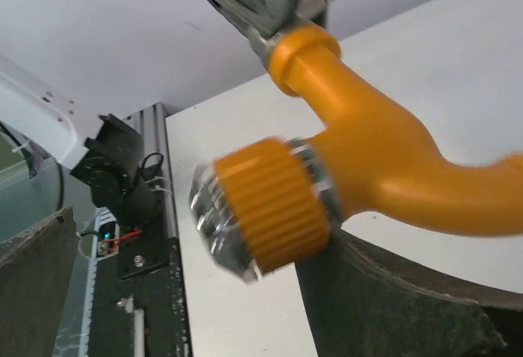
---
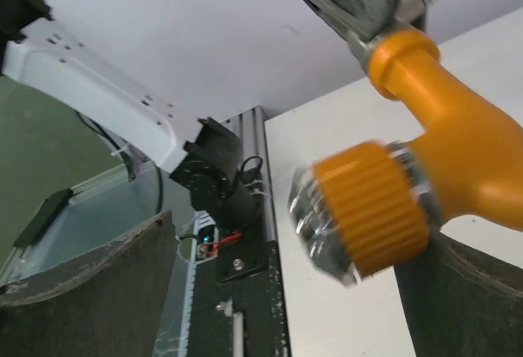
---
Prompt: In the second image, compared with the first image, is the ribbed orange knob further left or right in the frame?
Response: right

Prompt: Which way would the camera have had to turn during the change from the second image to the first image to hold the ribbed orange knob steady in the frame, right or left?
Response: left

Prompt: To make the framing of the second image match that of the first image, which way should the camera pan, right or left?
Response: right

